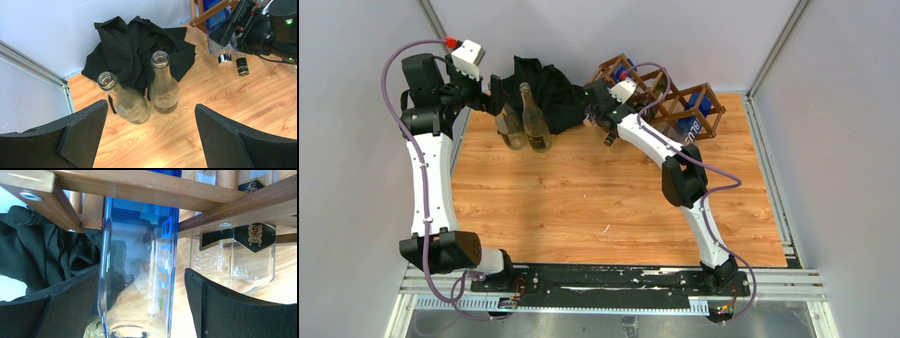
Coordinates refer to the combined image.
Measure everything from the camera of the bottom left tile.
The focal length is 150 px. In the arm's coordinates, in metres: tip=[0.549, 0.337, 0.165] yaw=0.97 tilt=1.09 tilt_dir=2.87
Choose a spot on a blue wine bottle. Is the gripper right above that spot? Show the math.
Blue wine bottle: at (140, 247)
Spot straight below the gripper: (141, 272)
Offset right in the picture ≈ 0.017 m
Offset up in the picture ≈ 0.020 m
Picture right, in the arm's axes = (cos(yaw), sin(yaw)) = (cos(0.97), sin(0.97)) = (0.565, 0.825)
Picture up, in the arm's axes = (-sin(yaw), cos(yaw)) = (-0.825, 0.565)
Move = offset right × picture right + offset up × picture up = 0.017 × (0.565, 0.825) + 0.020 × (-0.825, 0.565) = (-0.007, 0.025) m
New position = tip + move = (0.549, 0.337) + (-0.007, 0.025) = (0.542, 0.362) m
Length of the move = √((-0.007)² + 0.025²) = 0.026 m
Lined up (within 0.02 m)? 0.026 ≥ 0.02, so no
